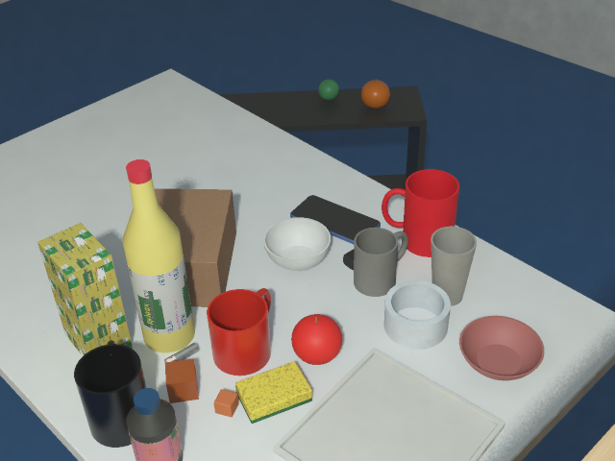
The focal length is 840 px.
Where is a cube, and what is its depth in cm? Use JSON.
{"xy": [226, 402], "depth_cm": 110.6}
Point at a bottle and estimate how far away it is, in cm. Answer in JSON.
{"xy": [154, 428], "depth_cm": 99.4}
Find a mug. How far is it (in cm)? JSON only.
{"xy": [425, 210], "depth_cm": 129.8}
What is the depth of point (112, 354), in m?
1.089
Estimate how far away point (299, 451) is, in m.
1.069
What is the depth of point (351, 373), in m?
1.158
